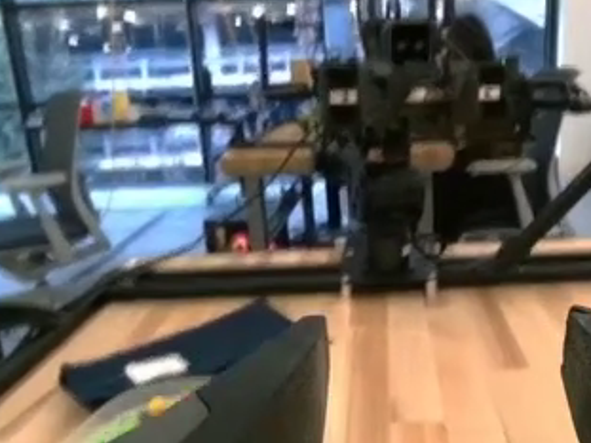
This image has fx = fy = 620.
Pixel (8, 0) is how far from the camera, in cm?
About 429.7 cm.
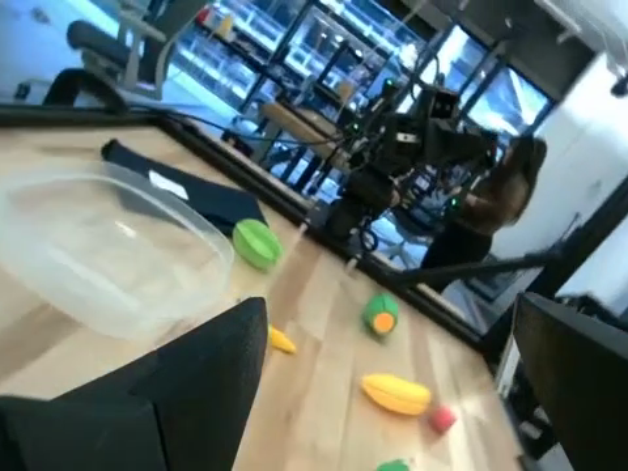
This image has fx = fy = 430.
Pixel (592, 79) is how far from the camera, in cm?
About 382.8 cm.
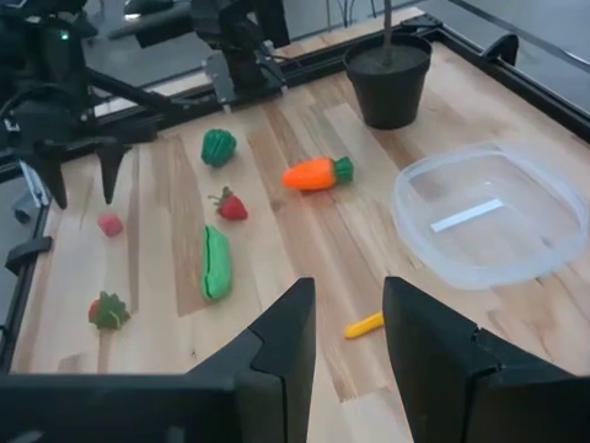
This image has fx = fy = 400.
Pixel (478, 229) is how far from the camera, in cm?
About 42.7 cm.
